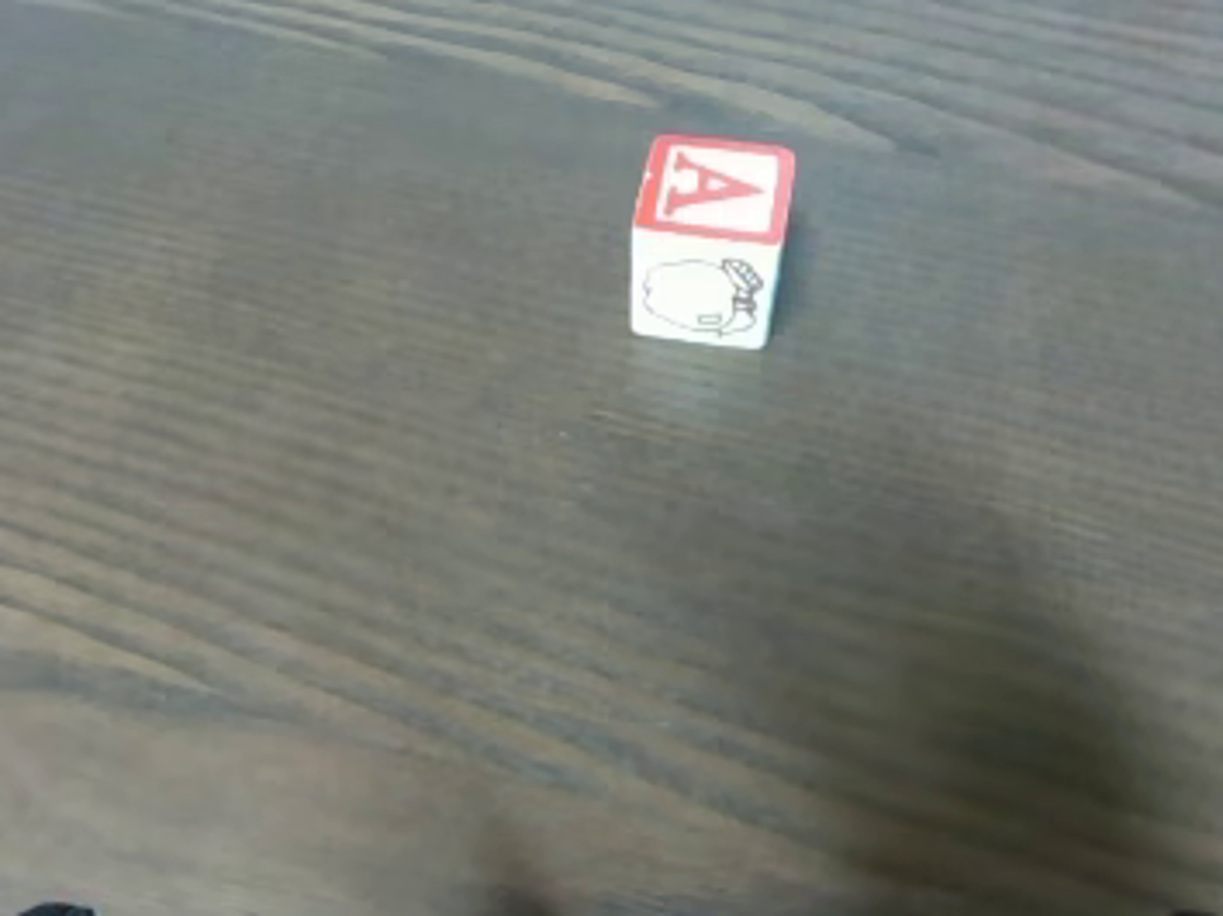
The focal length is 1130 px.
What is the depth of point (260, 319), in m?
0.252
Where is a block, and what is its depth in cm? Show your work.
Position in the image: (713, 219)
Edge pixels: (694, 339), (722, 140)
Size in pixels = √((722 - 694)² + (339 - 140)²) = 201 px
True size ≈ 4.1 cm
Distance = focal length · true size / size in pixels = 1130 · 4.1 / 201 = 23.0 cm
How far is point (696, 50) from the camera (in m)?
0.300
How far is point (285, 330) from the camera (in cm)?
25.0
